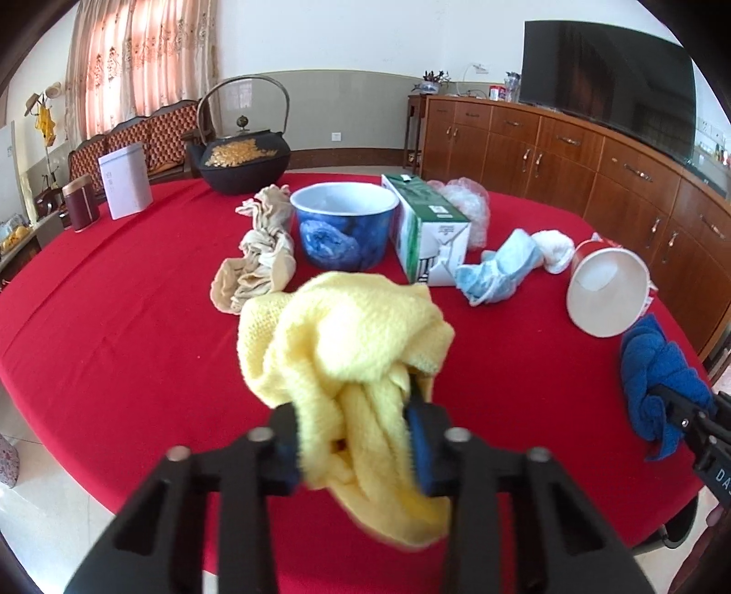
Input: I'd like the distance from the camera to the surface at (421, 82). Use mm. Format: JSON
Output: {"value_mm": 1908}
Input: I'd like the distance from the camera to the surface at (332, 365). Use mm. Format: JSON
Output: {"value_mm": 90}
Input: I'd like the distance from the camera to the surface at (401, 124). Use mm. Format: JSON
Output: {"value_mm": 2217}
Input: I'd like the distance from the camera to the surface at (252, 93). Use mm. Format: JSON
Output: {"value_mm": 1713}
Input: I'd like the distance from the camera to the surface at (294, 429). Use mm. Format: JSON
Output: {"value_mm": 79}
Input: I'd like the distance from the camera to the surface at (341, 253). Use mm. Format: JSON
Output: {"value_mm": 197}
